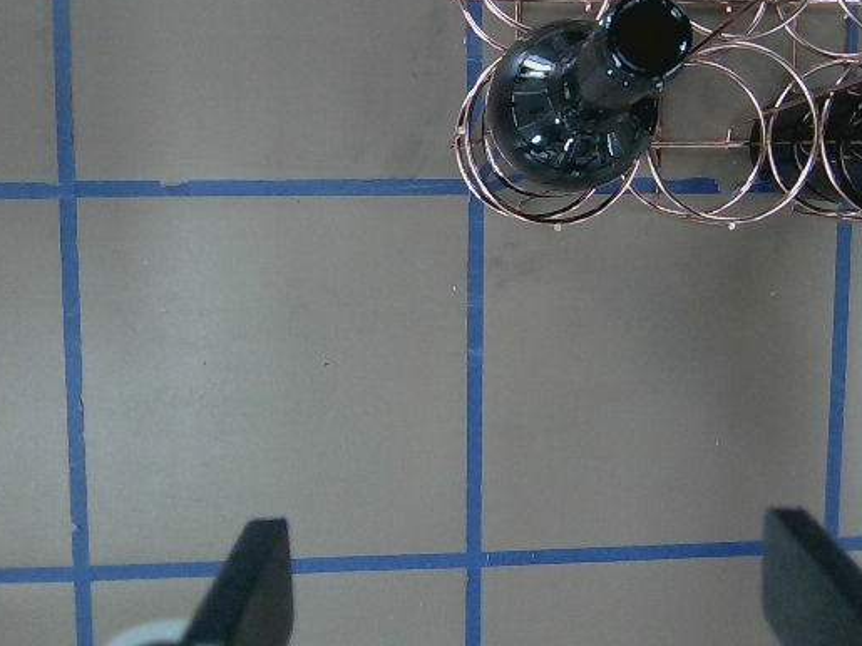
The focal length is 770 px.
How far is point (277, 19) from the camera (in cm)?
45.8
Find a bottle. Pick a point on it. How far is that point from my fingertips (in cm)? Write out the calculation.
Where the fingertips would meet: at (522, 529), depth ≈ 16.0 cm
Bottle: at (573, 92), depth ≈ 28.2 cm
Ahead = object depth - fingertip depth = 28.2 - 16.0 = 12.2 cm
Right of the fingertips ≈ 2.7 cm
Down from the fingertips ≈ -11.3 cm
Distance = √(ahead² + right² + down²) = √(12.2² + 2.7² + (-11.3)²) = 16.8 cm
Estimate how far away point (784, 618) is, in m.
0.136
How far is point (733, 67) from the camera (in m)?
0.479
